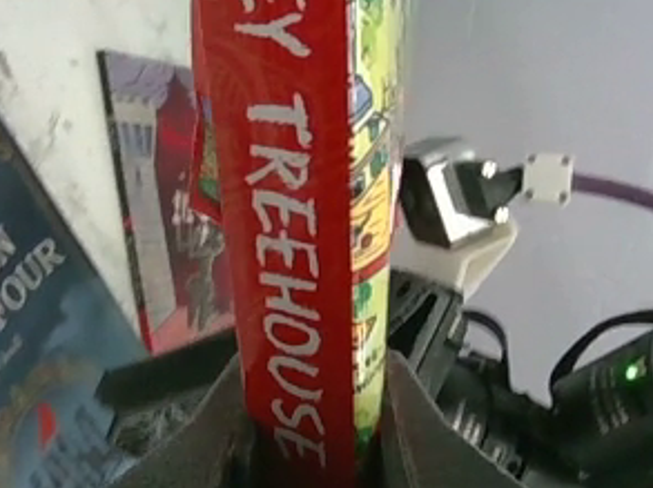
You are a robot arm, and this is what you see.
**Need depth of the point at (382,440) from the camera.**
Maybe 10 centimeters.

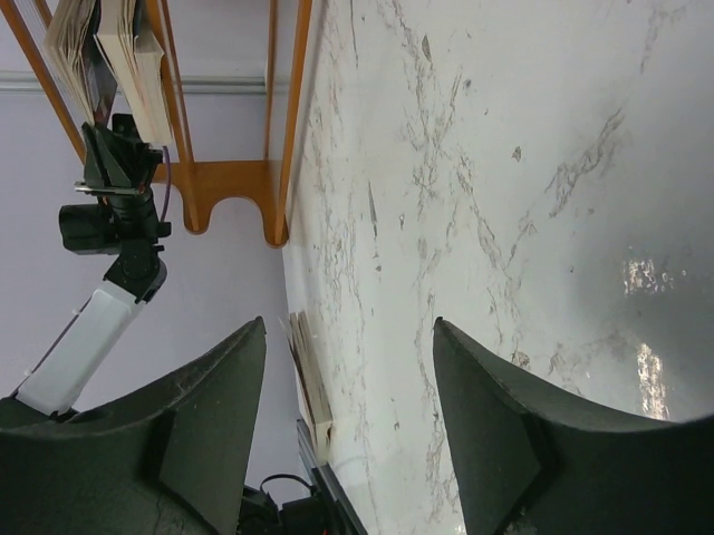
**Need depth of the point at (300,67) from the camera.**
Maybe 45 centimeters.

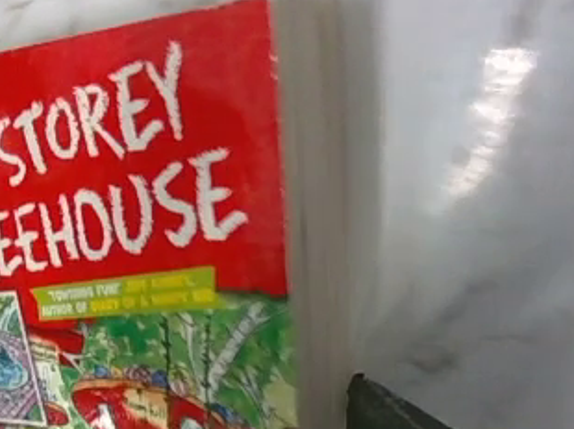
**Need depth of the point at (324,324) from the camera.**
Maybe 14 centimeters.

